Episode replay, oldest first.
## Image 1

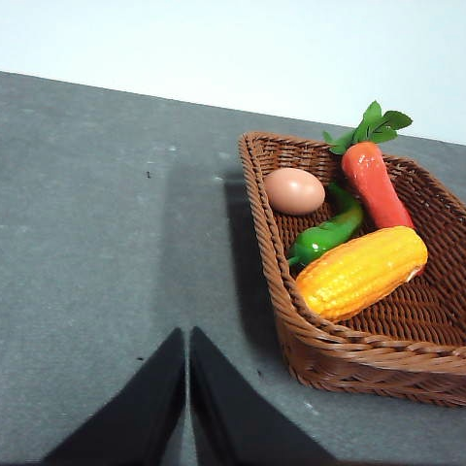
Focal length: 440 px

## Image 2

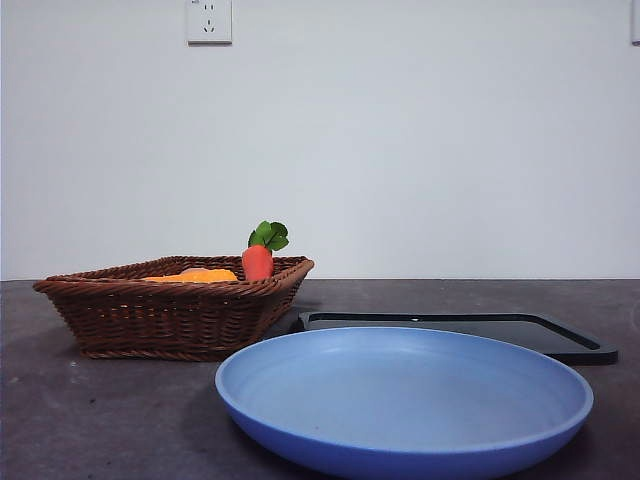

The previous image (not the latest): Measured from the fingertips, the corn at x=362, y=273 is 8.0 in away.
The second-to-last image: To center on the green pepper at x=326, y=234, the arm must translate right.
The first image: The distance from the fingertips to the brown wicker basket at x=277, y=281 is 5.2 in.
